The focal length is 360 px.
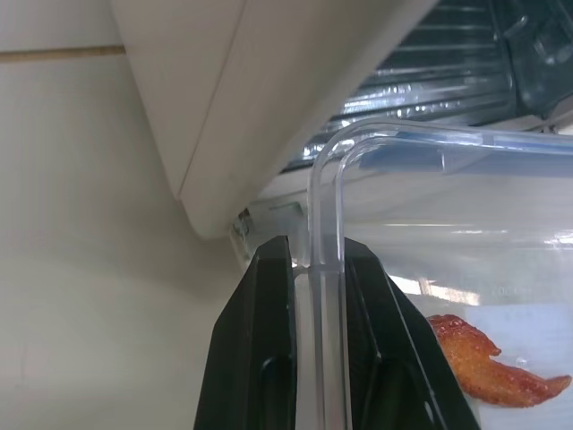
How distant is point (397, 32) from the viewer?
0.061m

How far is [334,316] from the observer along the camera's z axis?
0.076 metres

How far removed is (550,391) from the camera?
0.146 metres

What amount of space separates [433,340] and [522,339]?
0.119m

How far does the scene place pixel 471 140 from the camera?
0.099 meters

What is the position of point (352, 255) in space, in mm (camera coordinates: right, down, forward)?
(15, 9, 80)

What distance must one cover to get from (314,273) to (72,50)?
6.82 inches

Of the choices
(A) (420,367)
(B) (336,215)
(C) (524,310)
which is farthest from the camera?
(C) (524,310)

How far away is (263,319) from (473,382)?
0.113 meters

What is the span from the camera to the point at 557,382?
0.150 metres

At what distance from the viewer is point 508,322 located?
0.500 ft

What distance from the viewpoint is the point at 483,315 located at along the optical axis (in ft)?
0.493

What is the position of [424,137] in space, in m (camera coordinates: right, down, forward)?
(0.037, -0.021, 0.095)

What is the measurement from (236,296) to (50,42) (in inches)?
6.93

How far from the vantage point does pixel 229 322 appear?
2.61 inches

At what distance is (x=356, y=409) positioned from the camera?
6.7 cm

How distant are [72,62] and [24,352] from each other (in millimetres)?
132

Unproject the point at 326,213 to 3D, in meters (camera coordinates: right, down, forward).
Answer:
(0.010, -0.001, 0.085)

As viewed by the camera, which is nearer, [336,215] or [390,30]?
[390,30]

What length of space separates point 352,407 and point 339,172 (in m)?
0.051

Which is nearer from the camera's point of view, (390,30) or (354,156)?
(390,30)

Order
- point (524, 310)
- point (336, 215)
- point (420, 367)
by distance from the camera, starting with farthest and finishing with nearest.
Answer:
point (524, 310), point (336, 215), point (420, 367)

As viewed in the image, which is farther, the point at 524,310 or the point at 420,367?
the point at 524,310
